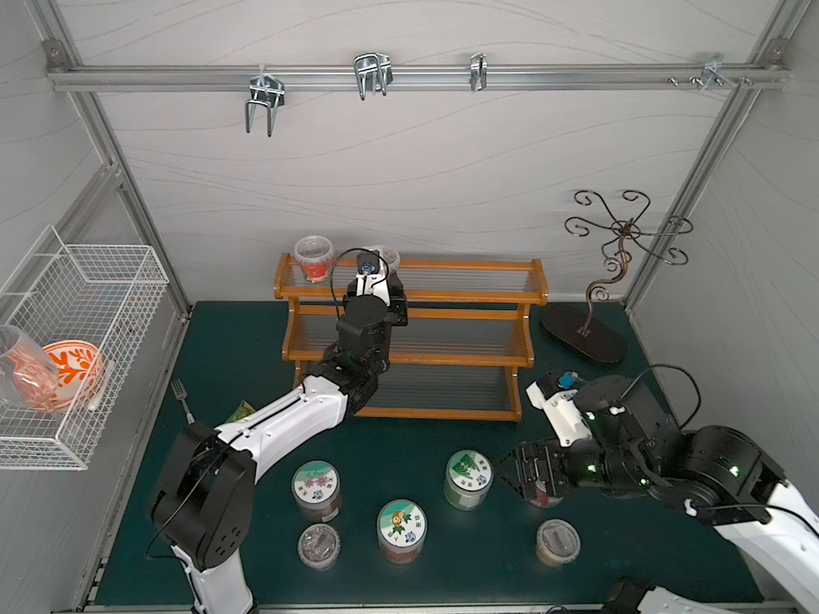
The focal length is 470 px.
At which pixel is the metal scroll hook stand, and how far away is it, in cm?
(616, 252), 86.2 cm
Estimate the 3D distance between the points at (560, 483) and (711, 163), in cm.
80.2
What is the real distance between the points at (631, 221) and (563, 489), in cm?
61.2
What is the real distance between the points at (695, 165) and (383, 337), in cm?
80.3
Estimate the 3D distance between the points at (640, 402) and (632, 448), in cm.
5.1
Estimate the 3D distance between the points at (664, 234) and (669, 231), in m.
0.02
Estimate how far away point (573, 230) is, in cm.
91.8
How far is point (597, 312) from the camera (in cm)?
111.2
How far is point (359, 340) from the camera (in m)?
0.62
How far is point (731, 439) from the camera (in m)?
0.44
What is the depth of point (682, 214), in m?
1.05
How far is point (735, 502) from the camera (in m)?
0.41
